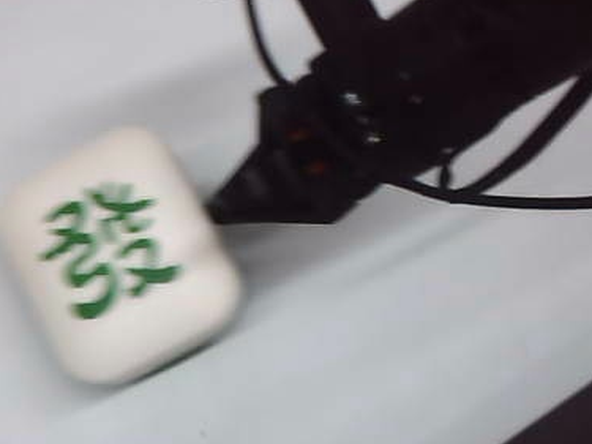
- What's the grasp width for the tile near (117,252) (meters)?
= 0.086
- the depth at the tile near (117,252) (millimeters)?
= 308
